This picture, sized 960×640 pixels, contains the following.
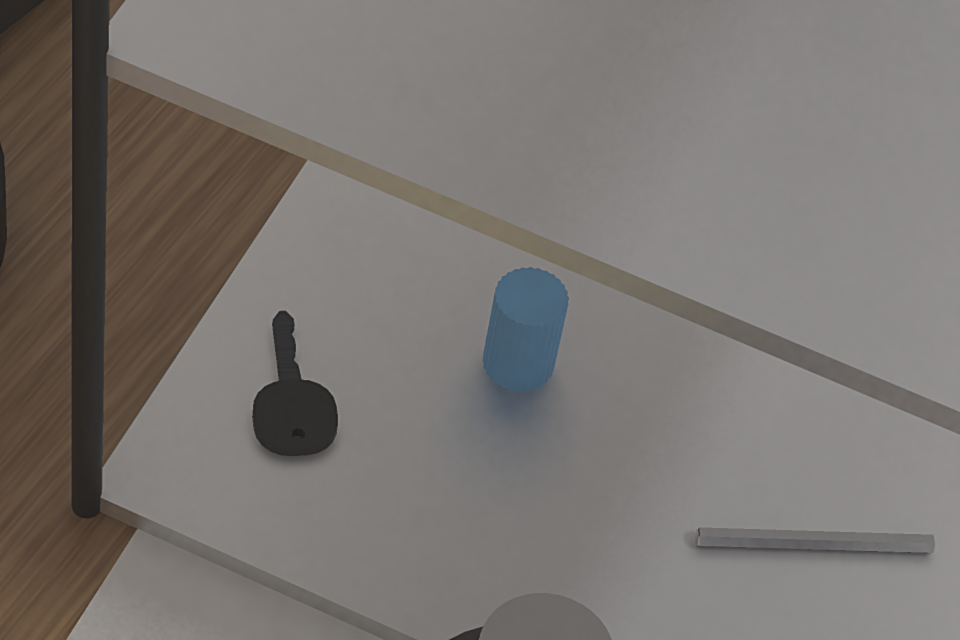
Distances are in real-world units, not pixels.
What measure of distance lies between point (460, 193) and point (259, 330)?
0.668ft

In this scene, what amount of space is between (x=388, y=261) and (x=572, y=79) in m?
0.198

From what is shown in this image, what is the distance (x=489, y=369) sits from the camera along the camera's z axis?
821 mm

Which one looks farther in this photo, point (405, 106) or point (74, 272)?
point (74, 272)

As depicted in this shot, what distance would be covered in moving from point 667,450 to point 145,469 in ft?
0.478

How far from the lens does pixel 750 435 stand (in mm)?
820

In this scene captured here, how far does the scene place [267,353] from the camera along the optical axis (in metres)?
0.819

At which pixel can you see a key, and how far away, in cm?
(293, 403), 80.5 cm

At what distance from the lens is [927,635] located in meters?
0.786

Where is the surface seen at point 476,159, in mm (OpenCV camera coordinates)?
(-1, -35, 637)

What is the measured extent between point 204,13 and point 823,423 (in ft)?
0.834

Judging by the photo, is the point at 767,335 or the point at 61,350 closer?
the point at 767,335

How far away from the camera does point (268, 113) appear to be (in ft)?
2.095

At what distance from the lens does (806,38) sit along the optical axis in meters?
0.671

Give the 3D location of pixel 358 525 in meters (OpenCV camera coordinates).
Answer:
(-0.033, 0.056, 0.787)

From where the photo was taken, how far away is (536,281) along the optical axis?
806 mm

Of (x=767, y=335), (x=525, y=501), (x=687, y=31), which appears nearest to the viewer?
(x=767, y=335)

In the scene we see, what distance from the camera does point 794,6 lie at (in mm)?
677
